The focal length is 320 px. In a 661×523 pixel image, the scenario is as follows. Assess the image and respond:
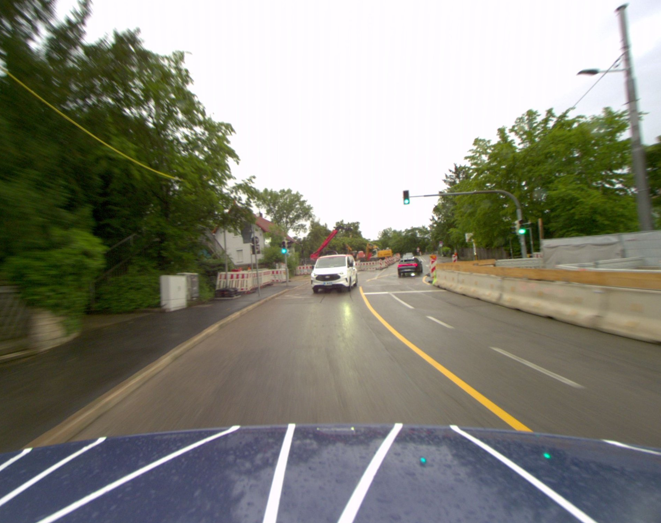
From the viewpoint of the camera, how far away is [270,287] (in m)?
20.9

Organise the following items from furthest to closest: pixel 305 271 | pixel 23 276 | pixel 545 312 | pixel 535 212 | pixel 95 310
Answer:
pixel 305 271 → pixel 535 212 → pixel 95 310 → pixel 545 312 → pixel 23 276

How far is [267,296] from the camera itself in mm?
15532

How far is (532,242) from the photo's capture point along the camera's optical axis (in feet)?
87.1

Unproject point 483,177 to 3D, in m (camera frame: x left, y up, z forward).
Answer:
(-10.72, 6.02, 24.33)

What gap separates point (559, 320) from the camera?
7.65 m

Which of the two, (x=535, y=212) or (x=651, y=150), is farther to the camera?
(x=535, y=212)

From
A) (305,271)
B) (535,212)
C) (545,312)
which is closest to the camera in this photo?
(545,312)

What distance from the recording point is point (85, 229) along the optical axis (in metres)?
7.32

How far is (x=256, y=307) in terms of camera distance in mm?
11576

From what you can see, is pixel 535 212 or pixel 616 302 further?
pixel 535 212

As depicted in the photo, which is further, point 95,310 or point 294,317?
point 95,310

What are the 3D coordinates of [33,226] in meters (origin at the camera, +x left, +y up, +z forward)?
(5.11, 0.61, 4.83)

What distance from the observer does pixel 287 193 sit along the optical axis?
65.9 metres

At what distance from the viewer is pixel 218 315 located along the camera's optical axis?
9671mm

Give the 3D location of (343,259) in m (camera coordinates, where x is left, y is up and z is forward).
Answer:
(-0.59, 0.10, 19.04)

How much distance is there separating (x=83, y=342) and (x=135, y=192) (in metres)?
8.05

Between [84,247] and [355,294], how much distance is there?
35.2ft

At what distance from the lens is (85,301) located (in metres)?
6.31

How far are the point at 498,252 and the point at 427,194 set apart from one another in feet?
39.8

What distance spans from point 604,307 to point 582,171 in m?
19.1

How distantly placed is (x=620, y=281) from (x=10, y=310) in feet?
37.7

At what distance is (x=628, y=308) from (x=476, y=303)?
4.51m
